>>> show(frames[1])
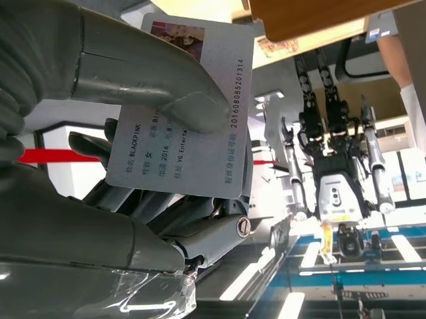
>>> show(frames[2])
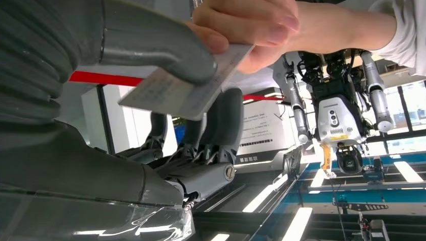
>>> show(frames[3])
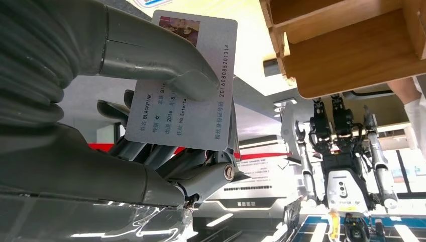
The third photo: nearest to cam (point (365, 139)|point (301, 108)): point (365, 139)
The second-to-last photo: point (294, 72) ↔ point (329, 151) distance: 76.1 cm
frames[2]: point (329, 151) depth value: 178.0 cm
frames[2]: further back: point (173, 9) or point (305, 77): point (305, 77)
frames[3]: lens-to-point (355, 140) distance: 190.5 cm
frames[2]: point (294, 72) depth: 200.6 cm
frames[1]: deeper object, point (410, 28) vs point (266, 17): point (410, 28)
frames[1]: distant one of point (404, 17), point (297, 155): point (297, 155)
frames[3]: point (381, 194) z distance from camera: 167.3 cm
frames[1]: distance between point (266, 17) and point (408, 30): 20.6 cm
